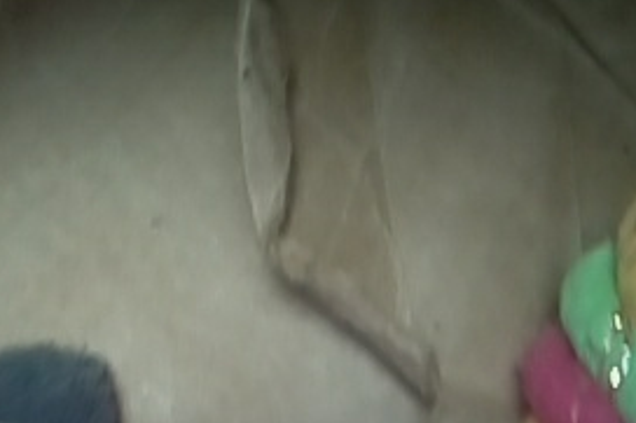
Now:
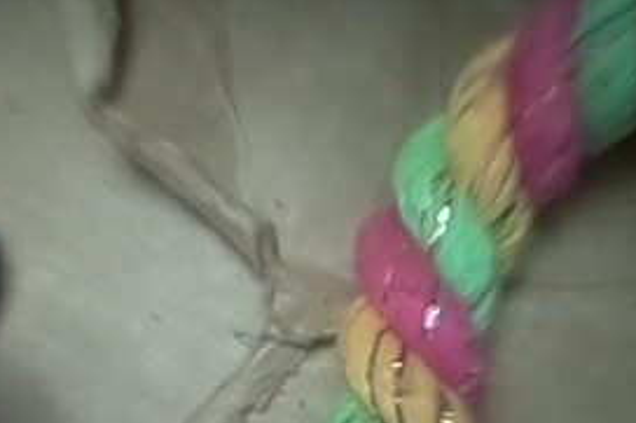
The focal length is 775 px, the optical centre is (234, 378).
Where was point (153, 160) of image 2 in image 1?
[321, 288]
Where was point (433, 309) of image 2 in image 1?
out of view
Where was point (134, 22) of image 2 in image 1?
[293, 146]
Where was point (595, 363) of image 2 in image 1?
out of view
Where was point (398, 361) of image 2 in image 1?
out of view
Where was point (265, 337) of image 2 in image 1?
out of view
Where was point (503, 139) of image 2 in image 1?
out of view
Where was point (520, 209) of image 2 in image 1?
out of view
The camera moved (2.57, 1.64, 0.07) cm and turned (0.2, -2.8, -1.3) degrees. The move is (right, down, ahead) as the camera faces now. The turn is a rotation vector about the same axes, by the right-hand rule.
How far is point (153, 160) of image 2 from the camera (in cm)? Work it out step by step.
Same point in image 1: (321, 288)
Lens distortion: small
Without the rotation = (321, 288) rotated by (-0.2, 2.8, 1.3) degrees = (362, 293)
Disparity in x = 362 − 153 = 209 px
Pixels from centre = 362 − 234 = 128 px
Depth = (focal length × move right − pixels from centre × move ahead) ÷ disparity = (775 × 2.57 − 128 × 0.07) ÷ 209 = (1991.75 − 8.96) ÷ 209 = 1982.79 ÷ 209 = 9.5 cm
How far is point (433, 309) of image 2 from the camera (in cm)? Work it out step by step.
Same point in image 1: out of view, so can't triangulate
Depth ≈ 8.2 cm
